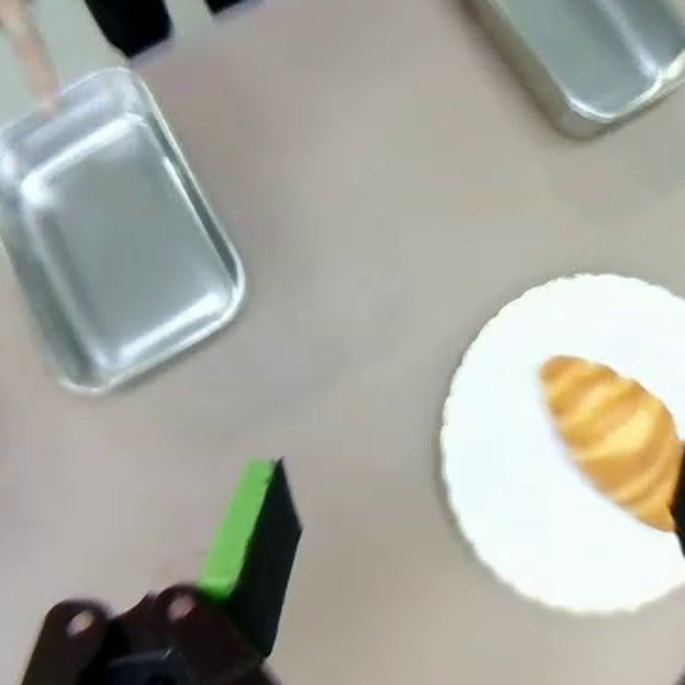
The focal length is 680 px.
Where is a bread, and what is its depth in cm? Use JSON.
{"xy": [615, 430], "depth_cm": 39.9}
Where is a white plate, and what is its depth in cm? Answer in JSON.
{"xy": [529, 510], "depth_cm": 41.5}
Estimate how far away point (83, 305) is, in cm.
40.4
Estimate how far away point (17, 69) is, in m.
1.333
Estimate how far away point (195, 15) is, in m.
1.407
